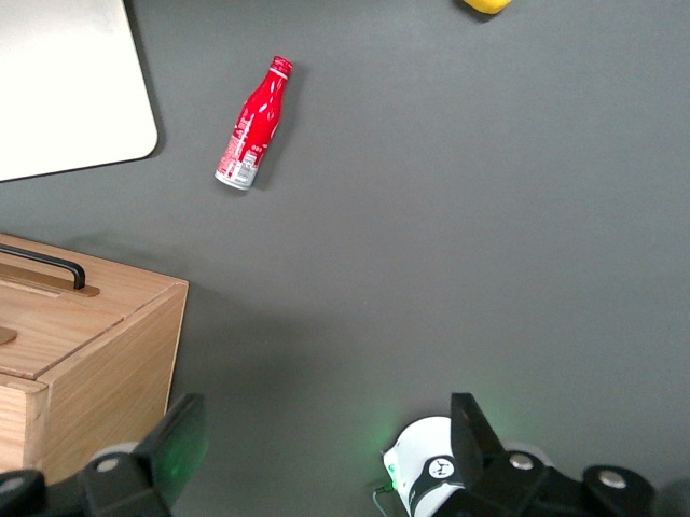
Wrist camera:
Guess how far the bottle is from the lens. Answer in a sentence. It's roughly 56.9 cm from the lens.
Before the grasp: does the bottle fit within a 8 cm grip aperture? yes
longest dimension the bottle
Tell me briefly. About 18.7 cm, I think.
